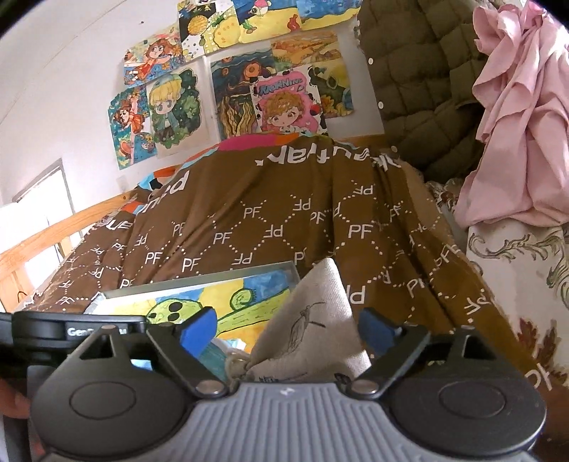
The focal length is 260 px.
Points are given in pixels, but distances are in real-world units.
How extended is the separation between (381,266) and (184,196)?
449mm

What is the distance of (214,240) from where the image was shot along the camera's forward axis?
18.77 inches

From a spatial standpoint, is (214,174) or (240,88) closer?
(214,174)

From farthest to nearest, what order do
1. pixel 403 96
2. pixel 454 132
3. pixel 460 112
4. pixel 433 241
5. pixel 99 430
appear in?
pixel 403 96, pixel 454 132, pixel 460 112, pixel 433 241, pixel 99 430

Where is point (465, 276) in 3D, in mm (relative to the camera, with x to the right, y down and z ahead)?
(193, 31, 238)

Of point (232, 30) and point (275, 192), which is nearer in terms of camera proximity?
point (275, 192)

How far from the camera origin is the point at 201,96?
91.1 centimetres

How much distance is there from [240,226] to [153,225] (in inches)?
8.18

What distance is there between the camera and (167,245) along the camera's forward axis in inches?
18.88

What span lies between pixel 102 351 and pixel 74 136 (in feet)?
5.27

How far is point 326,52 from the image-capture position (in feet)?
2.62

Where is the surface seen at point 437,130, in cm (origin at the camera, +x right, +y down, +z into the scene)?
(32.9, -25.6, 46.8)

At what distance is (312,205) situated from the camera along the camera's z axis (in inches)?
18.58

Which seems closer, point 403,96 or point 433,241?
point 433,241

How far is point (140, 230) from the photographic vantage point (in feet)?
1.77

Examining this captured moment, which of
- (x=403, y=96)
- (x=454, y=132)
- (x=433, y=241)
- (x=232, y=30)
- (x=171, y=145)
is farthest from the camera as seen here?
(x=171, y=145)

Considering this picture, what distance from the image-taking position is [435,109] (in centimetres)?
47.2

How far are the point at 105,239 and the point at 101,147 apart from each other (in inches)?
30.97

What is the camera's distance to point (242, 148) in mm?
623

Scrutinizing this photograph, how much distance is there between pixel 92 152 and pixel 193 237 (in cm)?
114.2

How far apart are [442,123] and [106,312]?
751 millimetres

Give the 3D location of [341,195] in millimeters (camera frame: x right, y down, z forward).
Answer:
(89, -86, 428)

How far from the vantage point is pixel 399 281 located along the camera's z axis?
0.30 m
